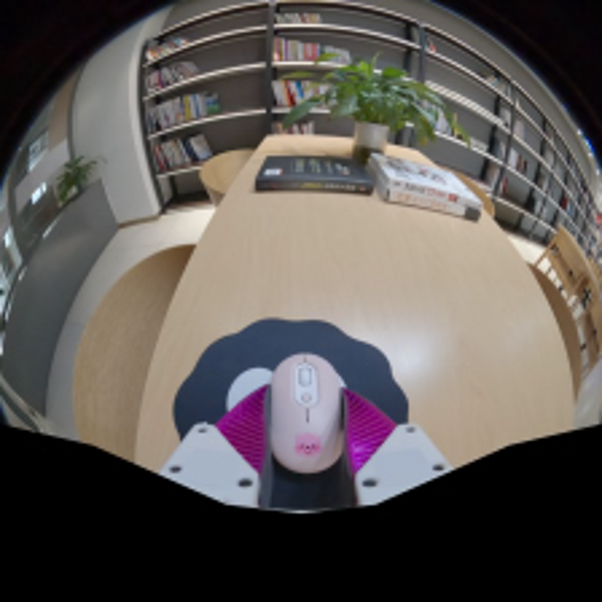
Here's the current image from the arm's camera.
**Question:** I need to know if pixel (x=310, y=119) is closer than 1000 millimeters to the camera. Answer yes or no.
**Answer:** No

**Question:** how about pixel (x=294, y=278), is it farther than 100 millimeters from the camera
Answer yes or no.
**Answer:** Yes

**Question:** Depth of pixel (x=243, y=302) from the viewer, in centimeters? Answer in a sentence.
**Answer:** The camera sees pixel (x=243, y=302) at a depth of 26.7 centimeters.

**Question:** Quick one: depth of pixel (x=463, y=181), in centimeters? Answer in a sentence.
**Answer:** In this image, the depth of pixel (x=463, y=181) is roughly 72.6 centimeters.

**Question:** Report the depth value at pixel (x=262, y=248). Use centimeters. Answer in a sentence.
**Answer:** From the lens, pixel (x=262, y=248) is about 32.7 centimeters away.

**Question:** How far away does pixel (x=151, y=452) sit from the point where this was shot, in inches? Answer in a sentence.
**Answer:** The depth of pixel (x=151, y=452) is 6.0 inches.

